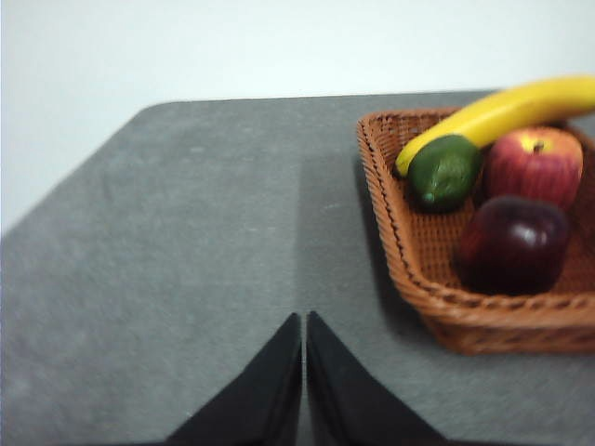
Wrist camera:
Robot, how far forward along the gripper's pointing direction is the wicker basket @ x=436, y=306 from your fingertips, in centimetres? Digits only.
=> 7.4
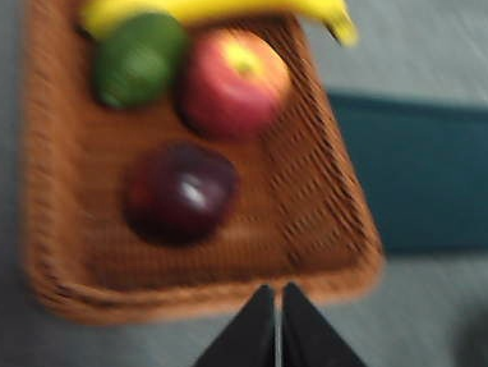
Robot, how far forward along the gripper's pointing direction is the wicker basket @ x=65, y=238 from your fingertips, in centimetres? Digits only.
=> 16.1
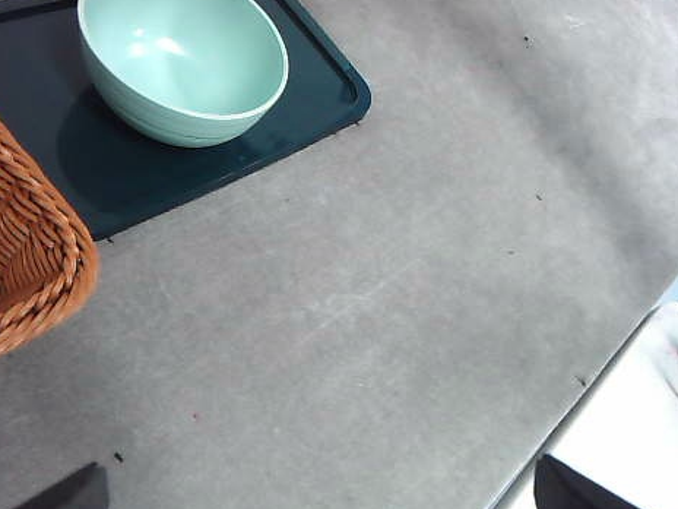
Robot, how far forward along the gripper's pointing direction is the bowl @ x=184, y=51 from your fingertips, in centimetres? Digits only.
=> 36.8
